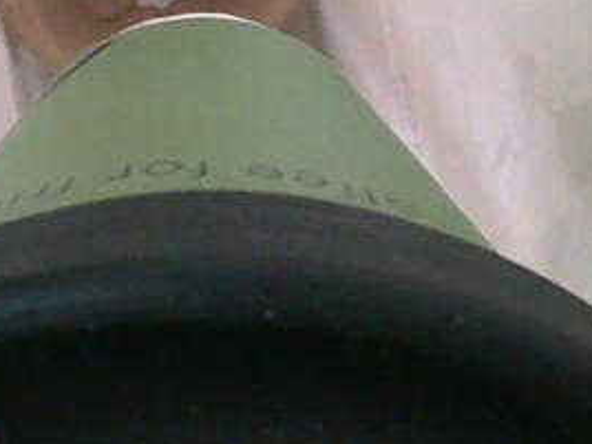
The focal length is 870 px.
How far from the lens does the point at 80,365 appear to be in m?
0.053

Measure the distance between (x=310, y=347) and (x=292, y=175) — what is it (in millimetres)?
17

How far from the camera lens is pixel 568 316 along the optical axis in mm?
57

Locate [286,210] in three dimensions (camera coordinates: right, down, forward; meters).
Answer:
(-0.001, -0.001, 0.056)

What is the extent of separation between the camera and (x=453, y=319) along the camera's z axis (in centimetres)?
5.3

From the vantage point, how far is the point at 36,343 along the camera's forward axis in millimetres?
54

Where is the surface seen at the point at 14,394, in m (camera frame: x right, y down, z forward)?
(-0.018, 0.011, 0.052)

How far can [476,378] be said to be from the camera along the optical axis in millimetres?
57

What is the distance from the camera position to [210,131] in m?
0.074

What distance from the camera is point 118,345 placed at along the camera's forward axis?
53 mm

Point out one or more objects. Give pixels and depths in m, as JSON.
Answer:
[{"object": "takeout coffee", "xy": [193, 151], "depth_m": 0.069}]

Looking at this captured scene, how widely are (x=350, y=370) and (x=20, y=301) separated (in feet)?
0.068

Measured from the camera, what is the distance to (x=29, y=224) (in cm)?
5.5
